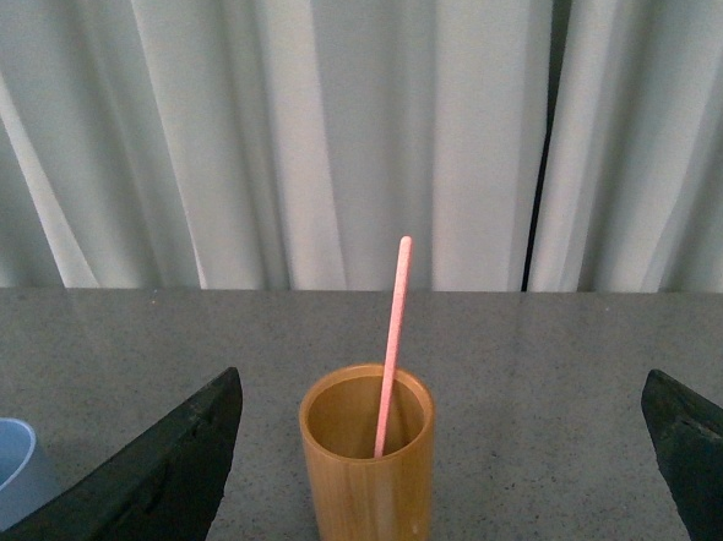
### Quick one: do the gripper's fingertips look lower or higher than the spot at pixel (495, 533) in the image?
higher

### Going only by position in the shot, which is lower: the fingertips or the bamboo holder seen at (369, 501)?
the bamboo holder seen at (369, 501)

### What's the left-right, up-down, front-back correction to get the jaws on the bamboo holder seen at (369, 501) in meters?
left: 0.022 metres, then down: 0.184 metres, then forward: 0.100 metres

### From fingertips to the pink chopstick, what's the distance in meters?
0.210 metres

